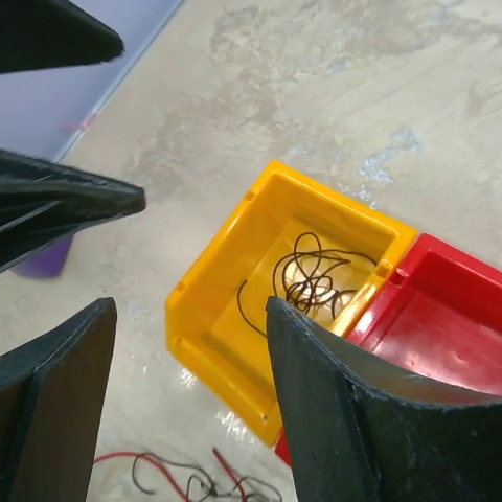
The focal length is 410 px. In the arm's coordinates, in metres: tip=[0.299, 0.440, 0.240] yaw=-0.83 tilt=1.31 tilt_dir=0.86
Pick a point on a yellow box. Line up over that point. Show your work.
Yellow box: at (210, 339)
Going straight down, the gripper lands at: (306, 377)
Offset right in the image ≈ -0.082 m
Offset up in the image ≈ 0.038 m
Image right, in the arm's axes = (cos(yaw), sin(yaw)) = (cos(-0.83), sin(-0.83)) = (0.675, -0.738)
Image up, in the arm's axes = (-sin(yaw), cos(yaw)) = (0.738, 0.675)
Move = offset right × image right + offset up × image up = -0.082 × (0.675, -0.738) + 0.038 × (0.738, 0.675) = (-0.027, 0.086) m
Target = tip + move = (0.299, 0.440) + (-0.027, 0.086) = (0.272, 0.526) m
Distance to move = √((-0.027)² + 0.086²) = 0.090 m
Lined up to begin with (within 0.02 m)? 0.090 ≥ 0.02, so no
